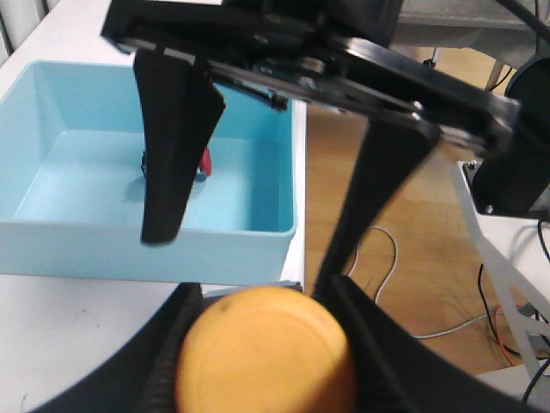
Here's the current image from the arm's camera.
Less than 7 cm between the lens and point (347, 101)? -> nope
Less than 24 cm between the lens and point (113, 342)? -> nope
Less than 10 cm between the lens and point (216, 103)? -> nope
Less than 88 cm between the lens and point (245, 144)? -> yep
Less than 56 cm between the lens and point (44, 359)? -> yep
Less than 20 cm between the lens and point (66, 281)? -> nope
